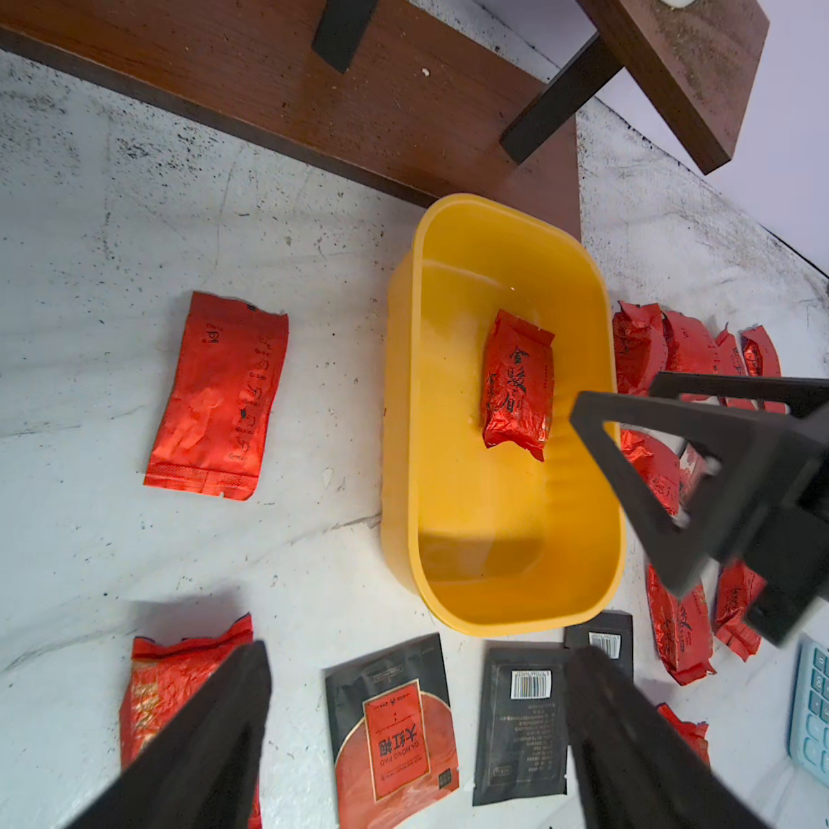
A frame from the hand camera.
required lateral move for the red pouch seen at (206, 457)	Left.
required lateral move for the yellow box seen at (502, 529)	Right.
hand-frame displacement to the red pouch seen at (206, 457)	115 mm to the left, 46 mm down, 148 mm forward.
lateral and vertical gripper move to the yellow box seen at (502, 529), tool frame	57 mm to the right, 139 mm down.
